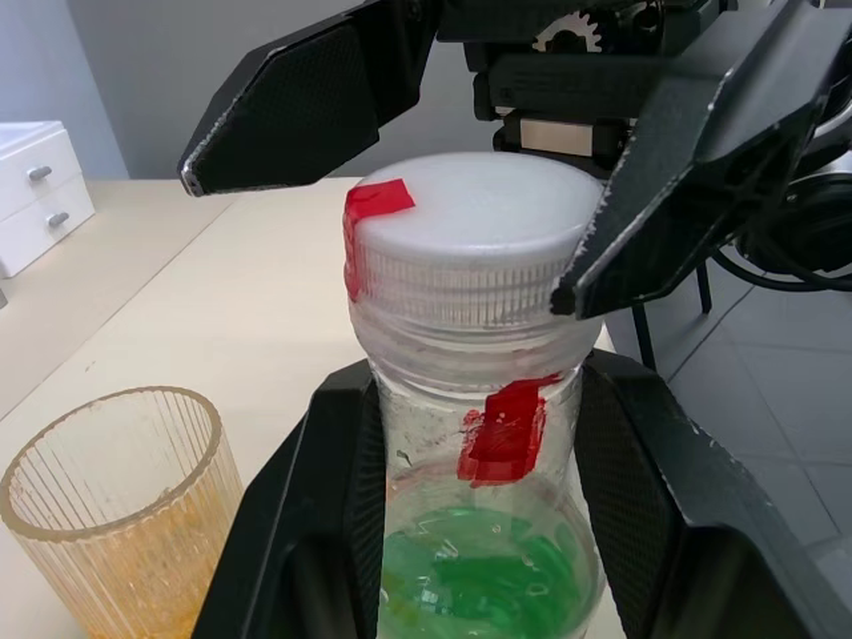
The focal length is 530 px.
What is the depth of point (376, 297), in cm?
6.8
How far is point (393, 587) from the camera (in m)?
0.096
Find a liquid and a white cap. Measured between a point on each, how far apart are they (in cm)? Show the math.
Liquid: at (439, 575), depth ≈ 9.4 cm
White cap: at (477, 256), depth ≈ 6.0 cm
Difference across the image ≈ 5.4 cm
Depth difference = 9.4 - 6.0 = 3.4 cm
Straight-line distance = √(difference across the image² + depth difference²) = √(5.4² + 3.4²) = 6.4 cm
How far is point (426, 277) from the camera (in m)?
0.062
